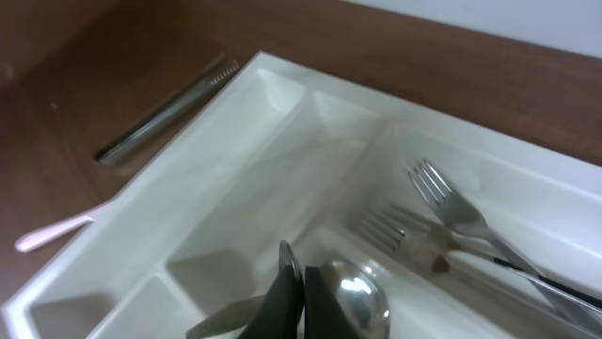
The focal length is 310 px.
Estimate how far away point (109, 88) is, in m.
0.505
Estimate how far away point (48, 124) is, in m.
0.500
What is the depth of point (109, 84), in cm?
51.1
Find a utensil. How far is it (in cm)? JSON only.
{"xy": [222, 69], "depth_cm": 43.6}
